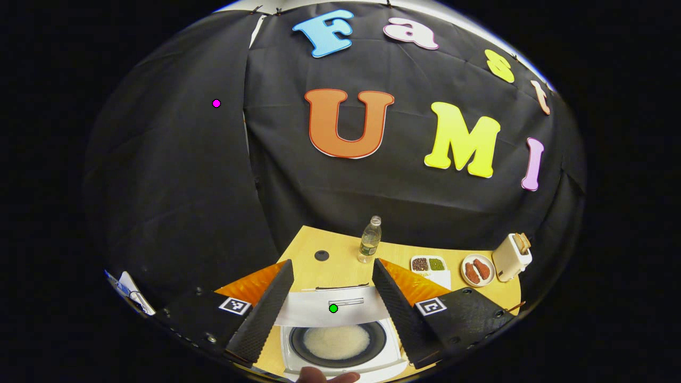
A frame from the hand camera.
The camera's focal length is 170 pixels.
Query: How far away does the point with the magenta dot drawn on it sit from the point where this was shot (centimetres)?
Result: About 39.5 cm
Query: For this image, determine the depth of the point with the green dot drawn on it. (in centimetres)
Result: About 11.3 cm
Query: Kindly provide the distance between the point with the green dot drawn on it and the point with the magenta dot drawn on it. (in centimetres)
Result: About 69.5 cm
